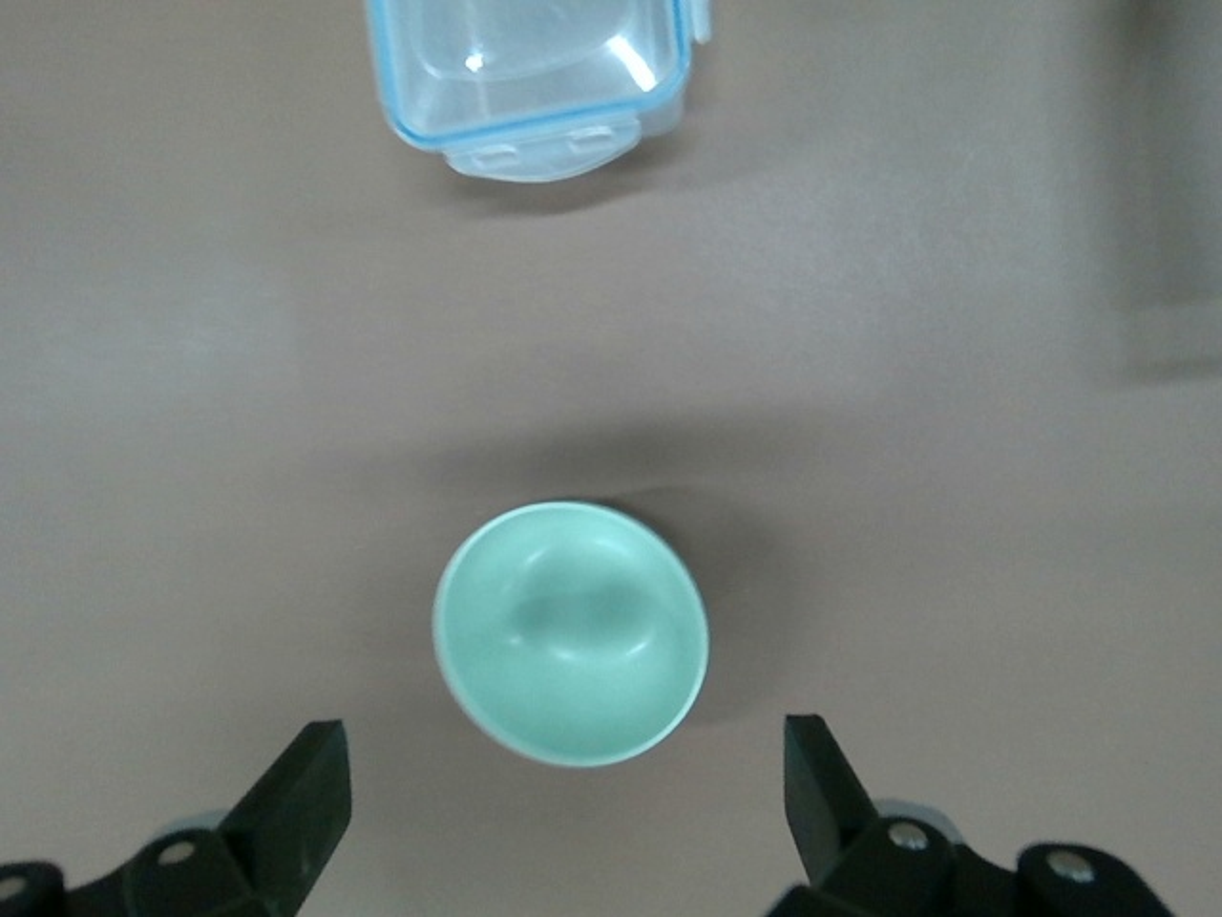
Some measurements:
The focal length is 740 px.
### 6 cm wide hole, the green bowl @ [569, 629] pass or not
No.

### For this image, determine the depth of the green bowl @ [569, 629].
About 40.3 cm from the camera.

